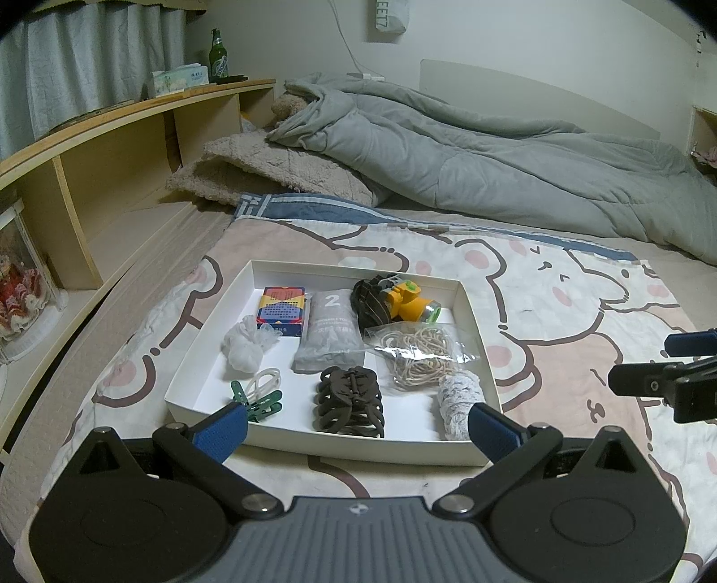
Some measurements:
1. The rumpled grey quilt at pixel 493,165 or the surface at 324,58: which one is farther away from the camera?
the surface at 324,58
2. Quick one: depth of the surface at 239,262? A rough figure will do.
53 cm
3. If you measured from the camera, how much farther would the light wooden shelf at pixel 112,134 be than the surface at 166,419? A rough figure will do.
30 cm
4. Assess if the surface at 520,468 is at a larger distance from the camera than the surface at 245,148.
no
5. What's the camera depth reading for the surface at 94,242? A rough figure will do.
59 cm
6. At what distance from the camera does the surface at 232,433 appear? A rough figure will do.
12 cm
